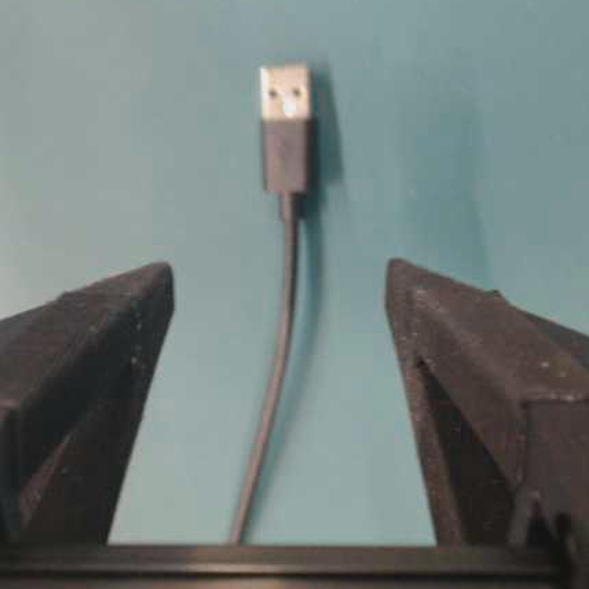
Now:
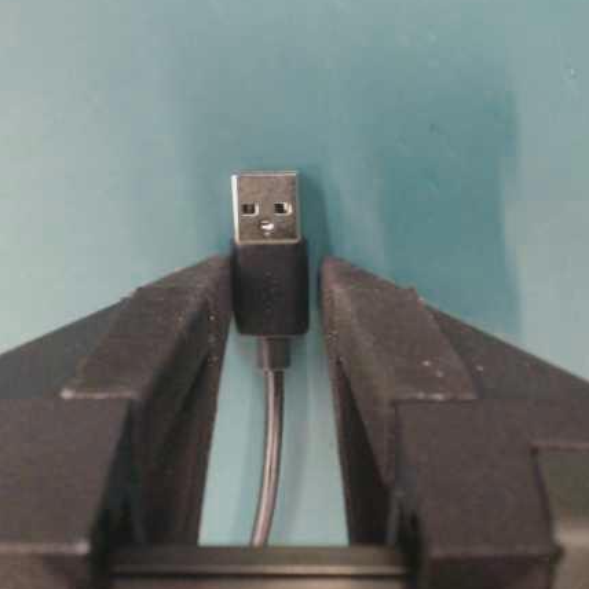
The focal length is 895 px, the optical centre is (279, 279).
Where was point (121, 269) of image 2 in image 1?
[72, 172]
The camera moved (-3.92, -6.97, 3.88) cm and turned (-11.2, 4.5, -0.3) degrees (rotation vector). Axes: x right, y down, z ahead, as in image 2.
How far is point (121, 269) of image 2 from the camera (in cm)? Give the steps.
Match in image 1: (72, 172)
Lens distortion: small
With the camera's turn undone = (72, 172) rotated by (11.2, -4.5, 0.3) degrees = (-14, -18)
Shift in y = -18 - 269 = -287 px
Pixels from centre = -18 - 279 = -297 px
Depth = (focal length × move down - pixels from centre × move ahead) / shift = (895 × (-6.97) - (-297) × 3.88) / (-287) = (-6238.15 - (-1152.36)) / (-287) = -5085.79 / (-287) = 17.7 cm
